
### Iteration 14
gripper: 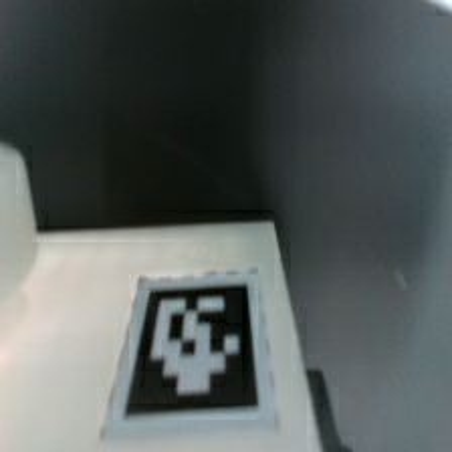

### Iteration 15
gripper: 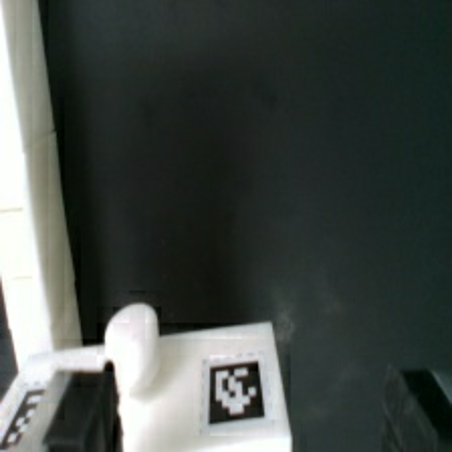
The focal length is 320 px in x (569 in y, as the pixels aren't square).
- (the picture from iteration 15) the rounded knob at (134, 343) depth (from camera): 11 centimetres
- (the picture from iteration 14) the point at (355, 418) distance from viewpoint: 11 centimetres
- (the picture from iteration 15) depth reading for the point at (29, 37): 15 centimetres
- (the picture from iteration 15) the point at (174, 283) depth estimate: 19 centimetres
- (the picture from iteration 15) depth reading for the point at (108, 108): 17 centimetres
